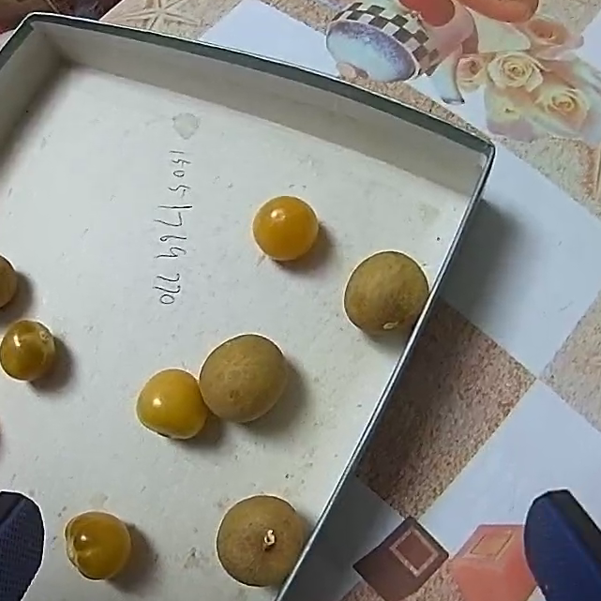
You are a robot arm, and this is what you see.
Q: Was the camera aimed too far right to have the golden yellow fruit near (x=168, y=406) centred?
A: yes
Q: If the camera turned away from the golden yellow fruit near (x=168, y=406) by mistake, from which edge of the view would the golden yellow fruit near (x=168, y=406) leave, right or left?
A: left
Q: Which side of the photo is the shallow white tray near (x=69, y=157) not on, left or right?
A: right
